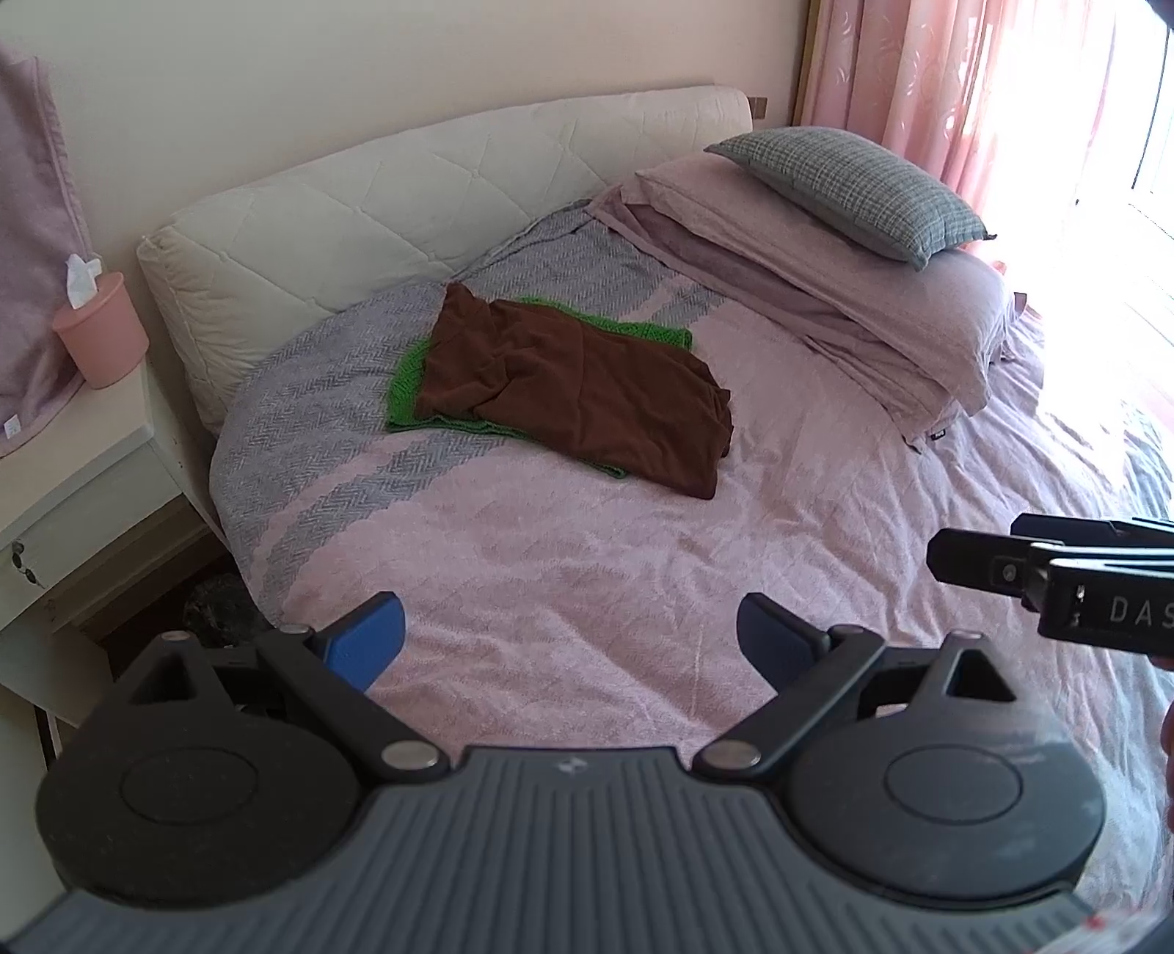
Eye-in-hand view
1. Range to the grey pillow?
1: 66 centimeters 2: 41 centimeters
1: 66 centimeters
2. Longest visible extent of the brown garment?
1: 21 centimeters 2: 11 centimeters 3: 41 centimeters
3: 41 centimeters
